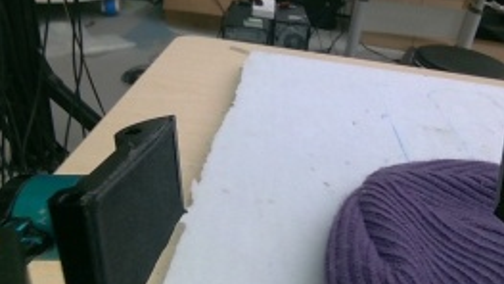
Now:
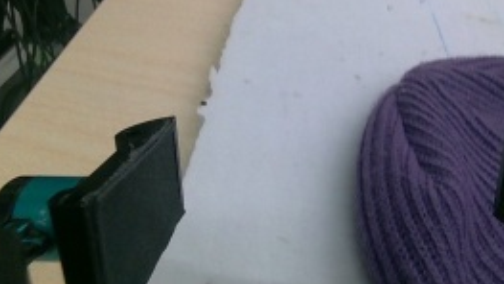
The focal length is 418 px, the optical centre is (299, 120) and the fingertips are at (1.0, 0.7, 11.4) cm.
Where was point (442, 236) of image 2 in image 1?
out of view
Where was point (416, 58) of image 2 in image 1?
[378, 165]
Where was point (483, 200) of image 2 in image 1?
out of view
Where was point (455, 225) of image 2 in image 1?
out of view
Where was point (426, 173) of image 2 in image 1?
[384, 261]
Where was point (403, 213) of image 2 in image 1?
out of view
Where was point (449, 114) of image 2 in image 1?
[405, 210]
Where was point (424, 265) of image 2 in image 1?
out of view
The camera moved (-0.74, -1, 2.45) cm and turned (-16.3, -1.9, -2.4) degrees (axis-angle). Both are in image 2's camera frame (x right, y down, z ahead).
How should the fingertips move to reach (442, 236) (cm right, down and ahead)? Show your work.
Same point in image 1: out of view, so can't triangulate
Estimated depth ≈ 13.6 cm
Right of the camera = (x - centre x) · depth / focal length = (442 - 299) · 13.6 / 418 = 4.7 cm
Down from the camera = (y - centre y) · depth / focal length = (236 - 120) · 13.6 / 418 = 3.8 cm
From the fingertips = (right, down, depth) - fingertips = (4.7, 3.8, 13.6) - (1.0, 0.7, 11.4) = (3.7, 3.1, 2.2) cm
If I closed now, would that point be between the fingertips? no
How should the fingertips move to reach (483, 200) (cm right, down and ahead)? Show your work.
Same point in image 1: out of view, so can't triangulate
Estimated depth ≈ 15.9 cm
Right of the camera = (x - centre x) · depth / focal length = (483 - 299) · 15.9 / 418 = 7.0 cm
Down from the camera = (y - centre y) · depth / focal length = (200 - 120) · 15.9 / 418 = 3.0 cm
From the fingertips = (right, down, depth) - fingertips = (7.0, 3.0, 15.9) - (1.0, 0.7, 11.4) = (6.0, 2.3, 4.5) cm
If I closed now, would that point be between the fingertips? no
